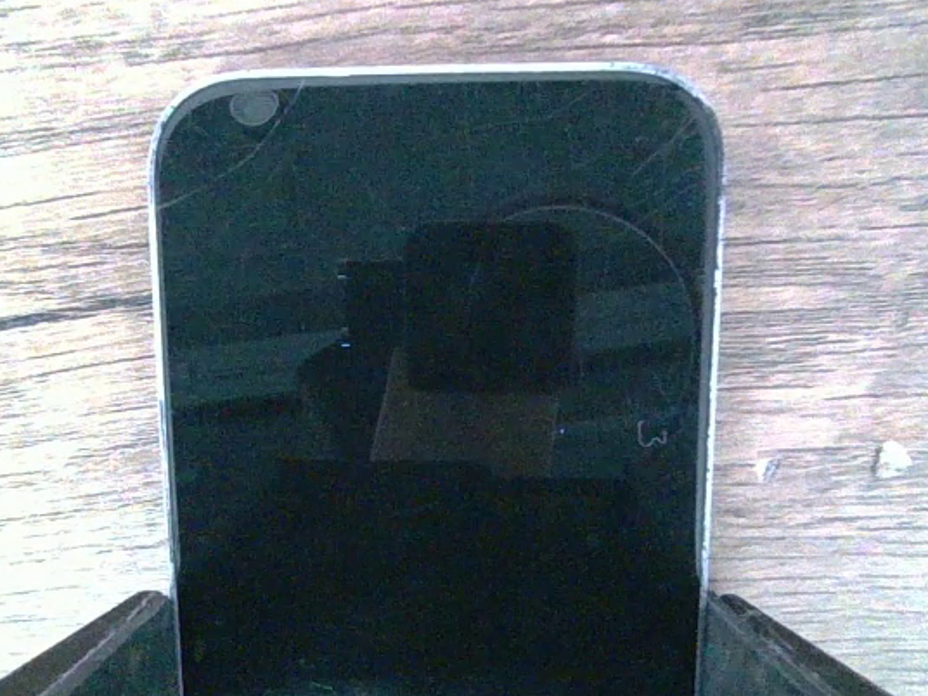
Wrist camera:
<question>What is the separation between the fingertips and the phone at pixel (438, 276), in cm? Roughly is fine. Return JSON.</question>
<answer>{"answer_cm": 5}</answer>
